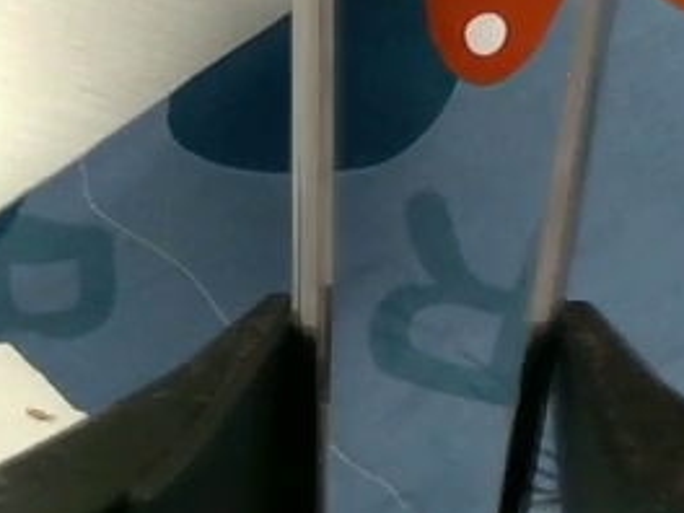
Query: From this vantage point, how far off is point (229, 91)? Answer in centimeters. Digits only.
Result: 22.5
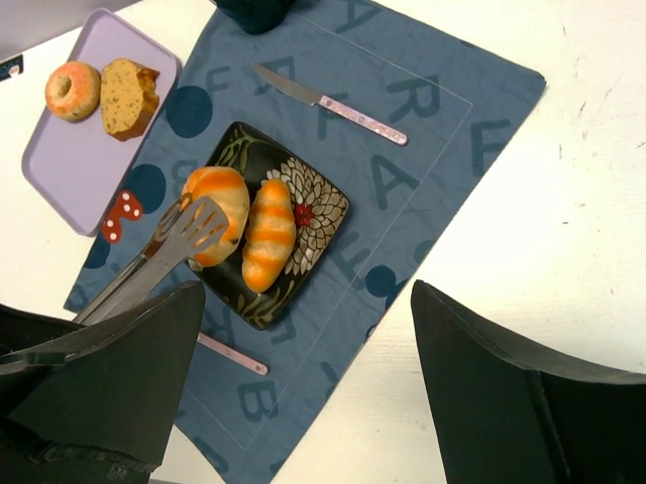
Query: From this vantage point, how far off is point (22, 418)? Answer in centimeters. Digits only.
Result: 5.8
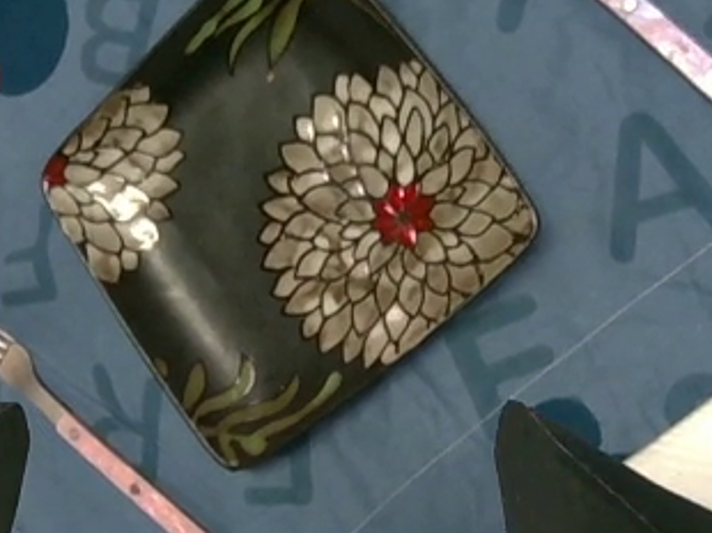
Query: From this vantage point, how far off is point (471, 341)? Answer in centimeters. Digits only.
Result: 39.8
